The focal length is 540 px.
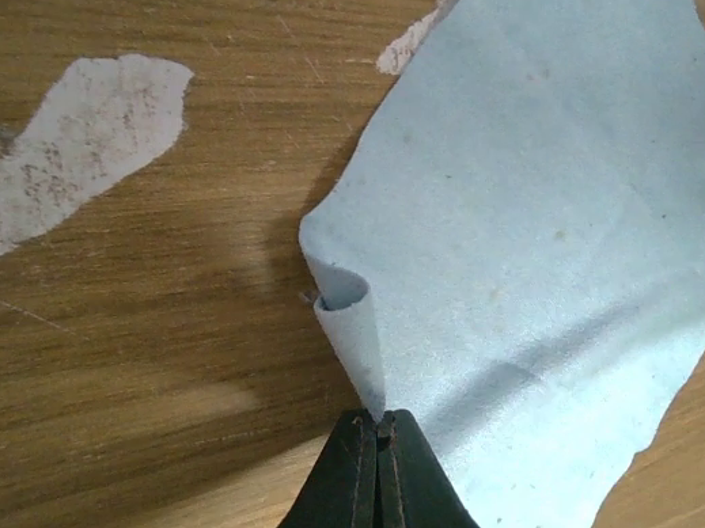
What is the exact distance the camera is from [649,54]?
4.47 inches

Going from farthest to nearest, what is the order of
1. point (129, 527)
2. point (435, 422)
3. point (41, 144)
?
point (435, 422) > point (129, 527) > point (41, 144)

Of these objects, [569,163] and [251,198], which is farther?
[569,163]

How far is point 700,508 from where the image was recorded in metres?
0.187

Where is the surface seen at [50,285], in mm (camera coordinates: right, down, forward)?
(-42, 3, 76)

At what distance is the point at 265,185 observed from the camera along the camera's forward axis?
85mm

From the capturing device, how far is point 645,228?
0.128 meters

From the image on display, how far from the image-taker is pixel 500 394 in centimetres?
11.9

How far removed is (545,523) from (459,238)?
0.089 metres

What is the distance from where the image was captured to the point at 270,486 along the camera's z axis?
4.00 inches

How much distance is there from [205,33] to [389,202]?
0.040 metres

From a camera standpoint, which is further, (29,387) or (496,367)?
(496,367)

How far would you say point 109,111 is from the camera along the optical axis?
0.238 ft

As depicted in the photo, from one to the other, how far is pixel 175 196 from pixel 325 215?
0.024 meters

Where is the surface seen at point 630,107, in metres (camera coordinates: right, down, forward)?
(0.062, -0.035, 0.116)

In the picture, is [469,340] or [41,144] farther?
[469,340]

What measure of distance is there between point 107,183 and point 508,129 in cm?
7.1

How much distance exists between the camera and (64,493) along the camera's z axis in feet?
0.279

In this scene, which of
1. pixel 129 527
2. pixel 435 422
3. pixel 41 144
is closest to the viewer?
pixel 41 144

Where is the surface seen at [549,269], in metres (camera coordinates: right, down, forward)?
(0.044, 0.001, 0.116)

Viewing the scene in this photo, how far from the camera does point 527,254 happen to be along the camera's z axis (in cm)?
11.2

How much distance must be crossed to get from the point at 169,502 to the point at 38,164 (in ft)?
0.195

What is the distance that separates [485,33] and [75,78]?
67 millimetres
